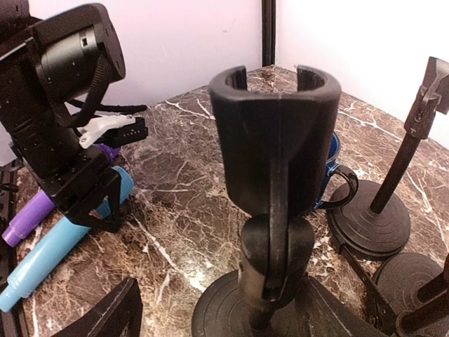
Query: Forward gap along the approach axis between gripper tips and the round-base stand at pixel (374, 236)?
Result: 3.8 in.
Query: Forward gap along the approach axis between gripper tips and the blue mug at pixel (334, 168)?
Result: 5.0 in.
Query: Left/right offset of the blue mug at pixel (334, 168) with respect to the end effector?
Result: Right: 4.3 in.
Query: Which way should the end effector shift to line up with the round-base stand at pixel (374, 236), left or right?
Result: Right.
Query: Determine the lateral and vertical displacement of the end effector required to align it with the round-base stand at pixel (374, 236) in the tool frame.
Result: Right: 6.5 in, down: 2.6 in.
